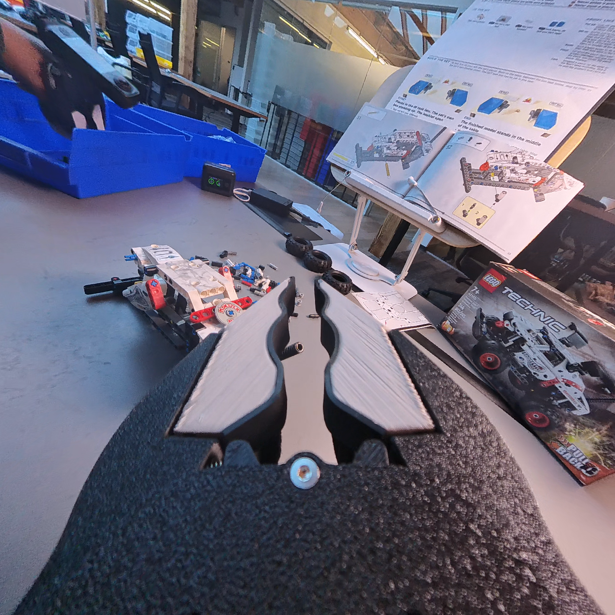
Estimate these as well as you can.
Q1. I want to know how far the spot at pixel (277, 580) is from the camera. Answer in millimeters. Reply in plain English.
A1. The distance between the lens and the spot at pixel (277, 580) is 39 mm.

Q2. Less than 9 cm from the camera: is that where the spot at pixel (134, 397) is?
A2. no

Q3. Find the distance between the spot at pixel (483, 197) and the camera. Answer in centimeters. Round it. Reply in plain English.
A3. The z-distance from the camera to the spot at pixel (483, 197) is 37 cm.

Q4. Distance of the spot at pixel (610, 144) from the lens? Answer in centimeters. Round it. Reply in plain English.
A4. Along the camera's viewing axis, the spot at pixel (610, 144) is 250 cm out.

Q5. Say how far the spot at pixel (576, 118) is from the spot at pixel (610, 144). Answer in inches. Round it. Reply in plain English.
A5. The vector from the spot at pixel (576, 118) to the spot at pixel (610, 144) has a length of 143 in.

